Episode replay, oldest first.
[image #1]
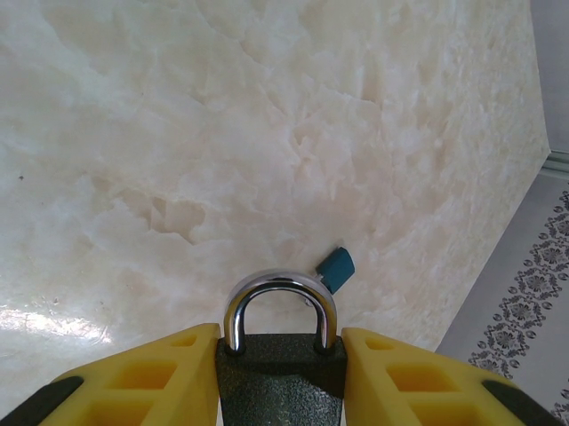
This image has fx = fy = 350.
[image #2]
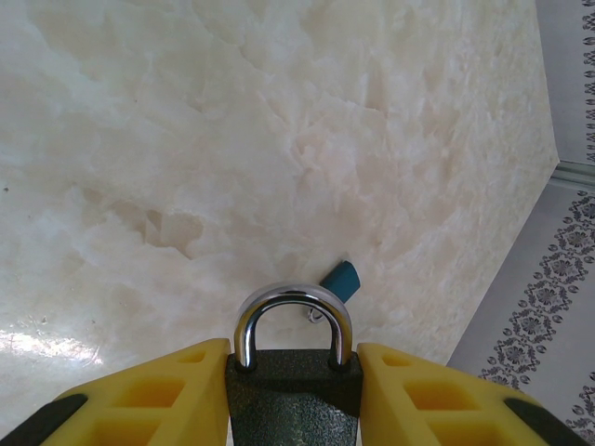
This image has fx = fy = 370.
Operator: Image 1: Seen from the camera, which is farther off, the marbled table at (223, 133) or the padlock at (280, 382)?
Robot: marbled table
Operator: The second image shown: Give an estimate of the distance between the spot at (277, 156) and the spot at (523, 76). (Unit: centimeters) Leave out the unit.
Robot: 39.7
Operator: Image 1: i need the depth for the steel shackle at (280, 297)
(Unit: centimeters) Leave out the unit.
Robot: 32.0
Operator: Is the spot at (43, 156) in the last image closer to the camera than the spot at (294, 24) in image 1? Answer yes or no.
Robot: yes
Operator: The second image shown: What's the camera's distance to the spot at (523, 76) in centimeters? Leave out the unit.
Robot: 46.6
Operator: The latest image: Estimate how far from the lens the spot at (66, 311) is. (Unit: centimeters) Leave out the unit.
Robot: 20.4
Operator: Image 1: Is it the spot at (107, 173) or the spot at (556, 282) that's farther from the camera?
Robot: spot at (556, 282)
